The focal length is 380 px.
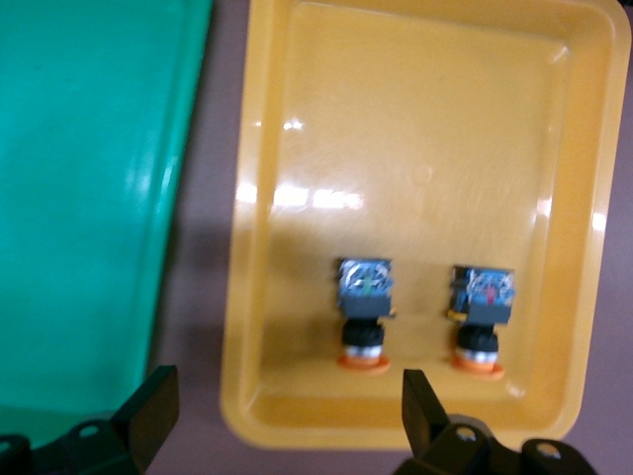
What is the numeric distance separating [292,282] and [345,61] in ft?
0.537

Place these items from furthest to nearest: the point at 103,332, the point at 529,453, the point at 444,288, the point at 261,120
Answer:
the point at 444,288 → the point at 103,332 → the point at 261,120 → the point at 529,453

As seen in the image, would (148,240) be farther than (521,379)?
No

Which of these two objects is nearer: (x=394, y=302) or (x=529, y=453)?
(x=529, y=453)

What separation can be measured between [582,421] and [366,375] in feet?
0.628

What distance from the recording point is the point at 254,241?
250 millimetres

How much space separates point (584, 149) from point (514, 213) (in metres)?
0.065

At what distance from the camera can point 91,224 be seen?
258 millimetres

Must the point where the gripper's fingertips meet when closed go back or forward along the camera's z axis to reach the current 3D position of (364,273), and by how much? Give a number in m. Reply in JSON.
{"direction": "forward", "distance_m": 0.099}

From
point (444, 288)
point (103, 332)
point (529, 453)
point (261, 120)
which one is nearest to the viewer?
point (529, 453)

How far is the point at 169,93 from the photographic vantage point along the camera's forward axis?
259 millimetres

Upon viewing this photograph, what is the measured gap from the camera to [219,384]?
0.276m

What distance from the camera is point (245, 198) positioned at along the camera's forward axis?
0.243 meters

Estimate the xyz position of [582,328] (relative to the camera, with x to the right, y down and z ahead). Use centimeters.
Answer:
(19.6, 6.6, 28.3)

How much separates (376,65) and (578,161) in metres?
0.167

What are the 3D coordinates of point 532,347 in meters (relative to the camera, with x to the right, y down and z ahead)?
(0.172, 0.088, 0.306)

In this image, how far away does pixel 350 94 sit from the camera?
0.276 metres

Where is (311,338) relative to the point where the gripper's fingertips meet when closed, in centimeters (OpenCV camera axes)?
(0.5, 1.4, 12.0)

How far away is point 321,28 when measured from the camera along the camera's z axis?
0.887 feet

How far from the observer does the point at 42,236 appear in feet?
0.836

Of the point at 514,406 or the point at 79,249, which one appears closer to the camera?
the point at 79,249

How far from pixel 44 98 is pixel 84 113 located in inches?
1.04

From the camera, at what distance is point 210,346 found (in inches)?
10.78

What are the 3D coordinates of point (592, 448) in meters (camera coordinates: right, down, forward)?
(0.230, 0.176, 0.319)

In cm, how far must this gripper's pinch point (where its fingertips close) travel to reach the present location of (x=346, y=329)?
10.8

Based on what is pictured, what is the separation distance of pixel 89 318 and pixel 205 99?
17.1 cm

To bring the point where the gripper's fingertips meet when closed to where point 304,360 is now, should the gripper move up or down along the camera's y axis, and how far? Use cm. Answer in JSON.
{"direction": "down", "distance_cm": 3.0}
